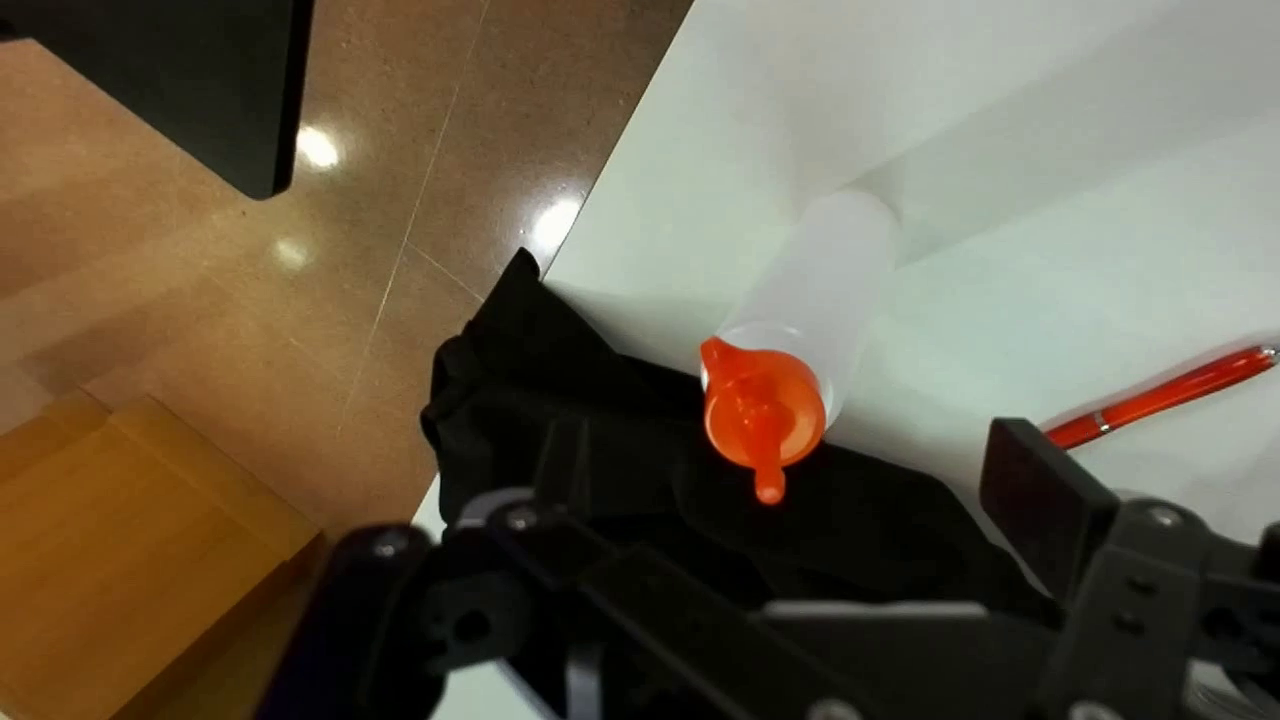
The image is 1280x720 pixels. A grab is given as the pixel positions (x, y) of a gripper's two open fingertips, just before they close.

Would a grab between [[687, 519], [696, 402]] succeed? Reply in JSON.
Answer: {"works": false, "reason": "slips"}

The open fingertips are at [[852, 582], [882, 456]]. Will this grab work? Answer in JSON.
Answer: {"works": false, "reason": "misses"}

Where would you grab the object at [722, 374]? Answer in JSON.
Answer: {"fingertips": [[680, 447], [863, 410]]}

